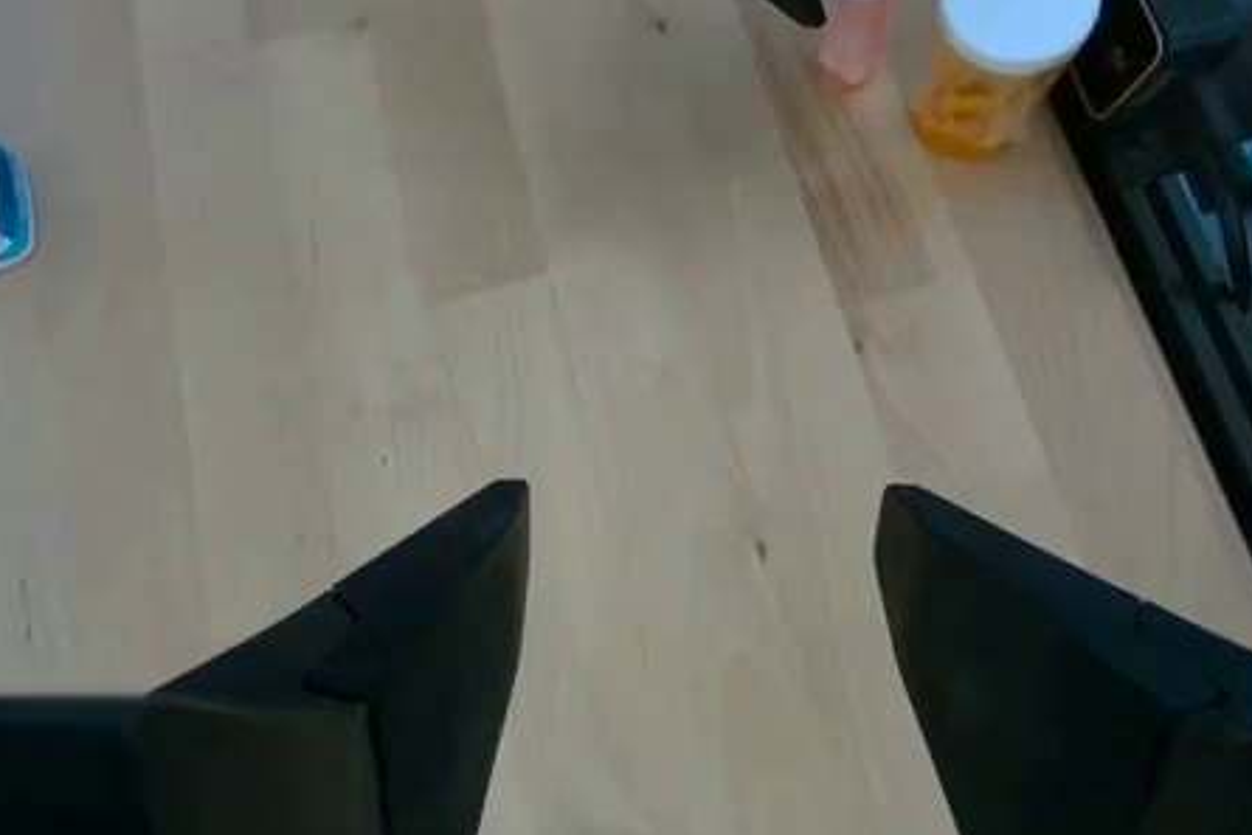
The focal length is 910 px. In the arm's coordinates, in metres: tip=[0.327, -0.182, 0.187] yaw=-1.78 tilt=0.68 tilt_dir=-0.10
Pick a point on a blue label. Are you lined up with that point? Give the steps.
Blue label: at (9, 201)
Going straight down, the gripper lands at: (713, 625)
Offset right in the picture ≈ -0.260 m
Offset up in the picture ≈ 0.156 m
Picture right, in the arm's axes = (cos(yaw), sin(yaw)) = (cos(-1.78), sin(-1.78)) = (-0.208, -0.978)
Picture up, in the arm's axes = (-sin(yaw), cos(yaw)) = (0.978, -0.208)
Move = offset right · picture right + offset up · picture up = -0.260 · (-0.208, -0.978) + 0.156 · (0.978, -0.208) = (0.207, 0.222) m
New position = tip + move = (0.327, -0.182) + (0.207, 0.222) = (0.534, 0.040) m
Distance to move = √(0.207² + 0.222²) = 0.304 m
Lined up (within 0.02 m)? 0.304 ≥ 0.02, so no
